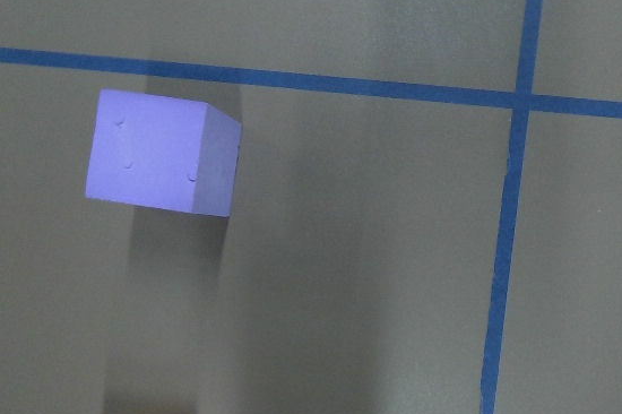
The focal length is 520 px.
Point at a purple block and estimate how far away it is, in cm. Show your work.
Position in the image: (164, 153)
Opposite edges: (93, 142), (236, 163)
Apparent span = sqrt((236 - 93)**2 + (163 - 142)**2) = 145 px
Actual span ~ 8.1 cm
Distance = focal length * actual span / apparent span = 520 * 8.1 / 145 = 29.0 cm
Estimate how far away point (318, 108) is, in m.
0.334
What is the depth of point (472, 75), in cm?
32.7
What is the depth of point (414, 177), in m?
0.330
